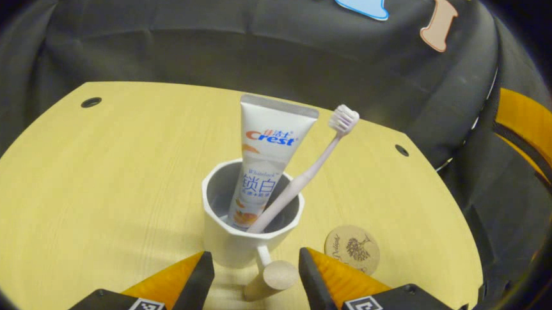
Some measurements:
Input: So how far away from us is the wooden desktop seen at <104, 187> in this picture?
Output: 8.8 inches
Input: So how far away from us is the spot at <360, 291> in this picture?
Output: 3.1 inches
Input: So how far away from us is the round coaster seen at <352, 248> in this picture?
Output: 10.4 inches
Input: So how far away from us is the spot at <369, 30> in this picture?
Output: 18.7 inches
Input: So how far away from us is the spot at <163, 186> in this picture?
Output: 10.4 inches
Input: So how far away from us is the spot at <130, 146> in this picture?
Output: 12.0 inches
